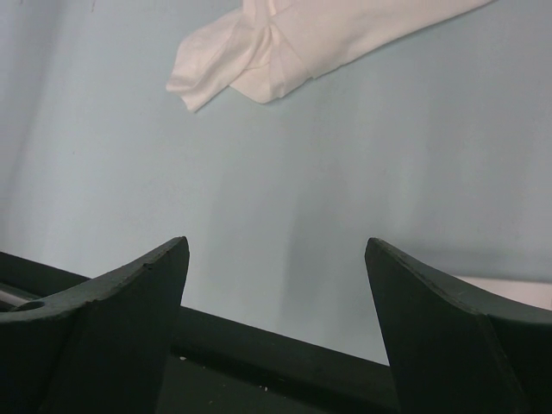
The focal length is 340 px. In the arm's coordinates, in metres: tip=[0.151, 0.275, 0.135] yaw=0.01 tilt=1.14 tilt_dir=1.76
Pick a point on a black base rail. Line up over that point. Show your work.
Black base rail: pixel (260, 354)
Going straight down, the gripper lands at: (337, 262)
Gap right in the image ≈ -0.066 m
Gap up in the image ≈ -0.071 m
Image right, in the arm's axes = (cos(yaw), sin(yaw)) = (cos(0.01), sin(0.01)) = (1.000, 0.010)
Image up, in the arm's axes = (-sin(yaw), cos(yaw)) = (-0.010, 1.000)
Move = gap right × image right + gap up × image up = -0.066 × (1.000, 0.010) + (-0.071) × (-0.010, 1.000) = (-0.065, -0.072) m
Target = tip + move = (0.151, 0.275) + (-0.065, -0.072) = (0.086, 0.203) m
Distance to move = √((-0.065)² + (-0.072)²) = 0.097 m
Lined up to begin with (within 0.02 m)? 0.097 ≥ 0.02, so no
